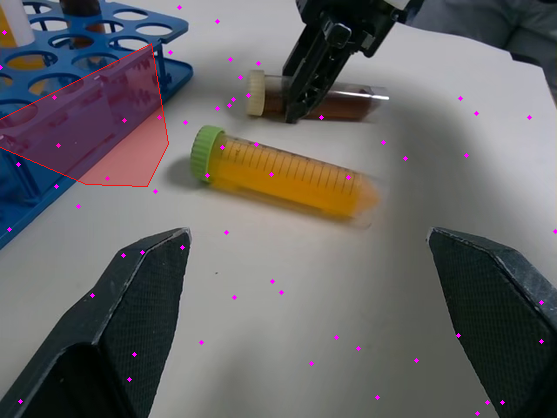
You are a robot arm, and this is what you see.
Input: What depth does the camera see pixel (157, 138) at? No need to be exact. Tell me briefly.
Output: It's roughly 242mm from the lens.
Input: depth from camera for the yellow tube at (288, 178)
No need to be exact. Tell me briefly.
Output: It's 198mm away.
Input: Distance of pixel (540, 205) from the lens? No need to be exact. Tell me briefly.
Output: It's about 238mm away.
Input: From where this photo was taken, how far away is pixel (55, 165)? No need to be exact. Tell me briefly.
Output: It's roughly 184mm from the lens.
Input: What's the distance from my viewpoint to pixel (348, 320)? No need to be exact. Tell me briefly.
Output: 160mm or so.
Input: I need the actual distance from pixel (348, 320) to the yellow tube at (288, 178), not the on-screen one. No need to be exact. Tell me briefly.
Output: Around 84mm, point to point.
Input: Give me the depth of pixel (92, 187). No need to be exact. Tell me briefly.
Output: The camera is 202mm from pixel (92, 187).
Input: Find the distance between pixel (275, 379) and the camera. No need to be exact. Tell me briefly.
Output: Maybe 137mm.
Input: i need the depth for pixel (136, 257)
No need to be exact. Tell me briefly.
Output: Around 71mm.
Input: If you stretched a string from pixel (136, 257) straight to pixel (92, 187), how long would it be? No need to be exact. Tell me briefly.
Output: Just about 156mm.
